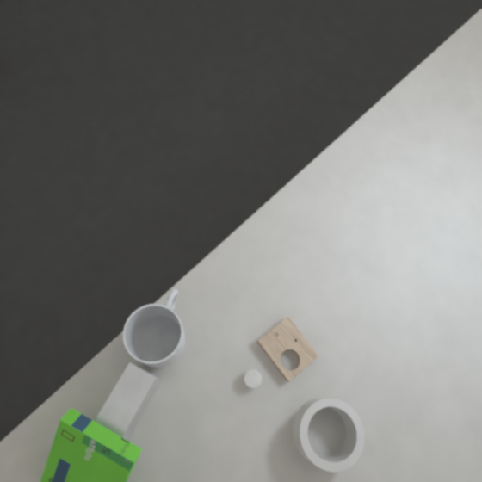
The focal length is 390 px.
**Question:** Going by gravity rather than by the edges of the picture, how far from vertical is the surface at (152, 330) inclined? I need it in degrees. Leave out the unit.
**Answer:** 90

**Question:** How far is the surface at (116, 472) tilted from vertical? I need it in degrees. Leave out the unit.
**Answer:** 45

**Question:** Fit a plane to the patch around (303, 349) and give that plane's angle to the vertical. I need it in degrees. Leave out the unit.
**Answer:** 90

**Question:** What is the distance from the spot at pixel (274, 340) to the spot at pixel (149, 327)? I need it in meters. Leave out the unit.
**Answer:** 0.214

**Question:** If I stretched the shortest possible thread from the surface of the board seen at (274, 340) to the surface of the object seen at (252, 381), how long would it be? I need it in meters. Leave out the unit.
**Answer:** 0.029

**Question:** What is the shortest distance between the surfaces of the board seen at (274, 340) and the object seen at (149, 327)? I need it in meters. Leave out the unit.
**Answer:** 0.122

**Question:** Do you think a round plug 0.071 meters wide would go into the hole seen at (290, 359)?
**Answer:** no

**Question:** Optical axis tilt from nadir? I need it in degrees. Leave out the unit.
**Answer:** 22

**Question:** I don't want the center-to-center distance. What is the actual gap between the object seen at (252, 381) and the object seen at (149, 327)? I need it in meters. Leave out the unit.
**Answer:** 0.110

